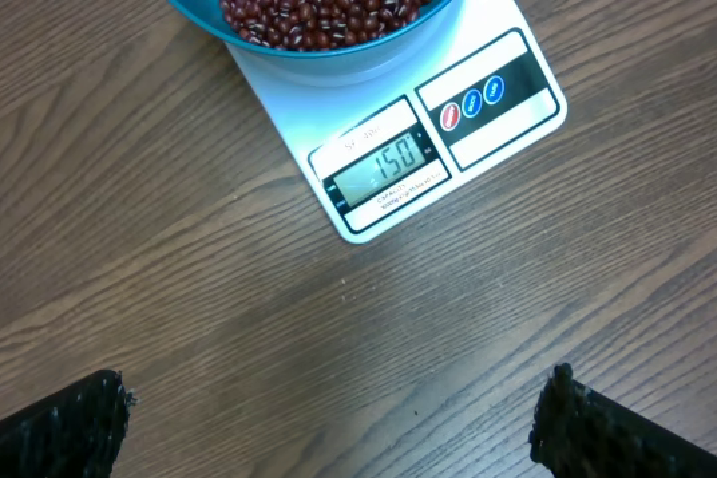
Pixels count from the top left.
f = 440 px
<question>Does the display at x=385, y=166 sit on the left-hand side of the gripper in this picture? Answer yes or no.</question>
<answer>No</answer>
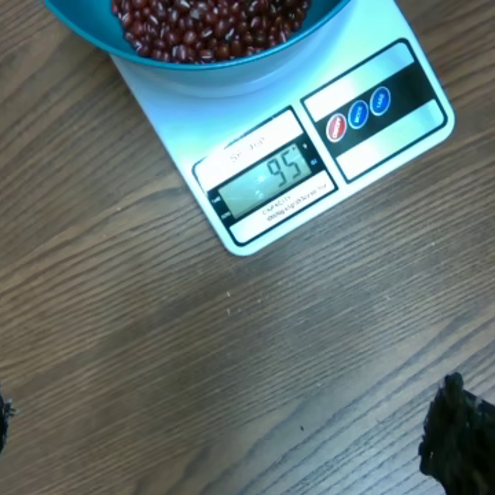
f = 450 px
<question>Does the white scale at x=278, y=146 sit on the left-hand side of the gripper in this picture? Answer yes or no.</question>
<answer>No</answer>
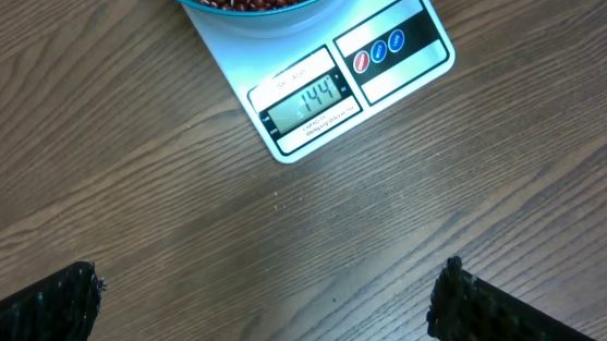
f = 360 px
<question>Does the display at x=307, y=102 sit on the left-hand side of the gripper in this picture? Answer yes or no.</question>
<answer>No</answer>
